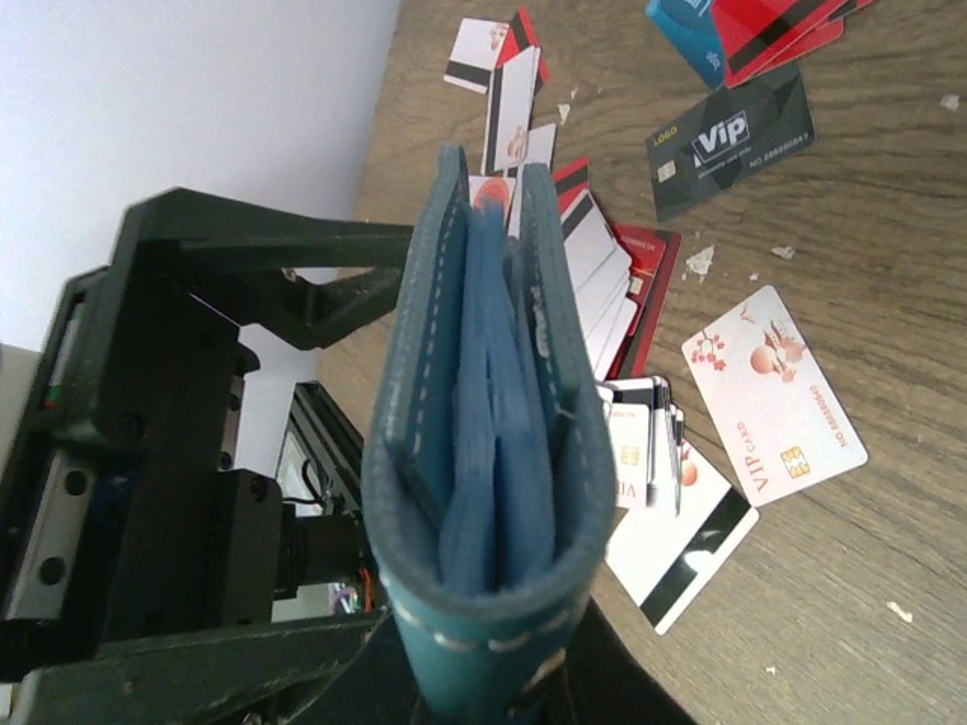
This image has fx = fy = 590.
Question: Give the depth of the black VIP card seen at x=733, y=141 relative to the camera.
Answer: Looks like 285mm.

Question: Tell me how far into the scene the holder seen at x=484, y=438 sits, measured from the camera.
Answer: Looks like 52mm.

Question: Before I go further, how long is the black VIP card seen at x=733, y=141?
Answer: I'd say 83mm.

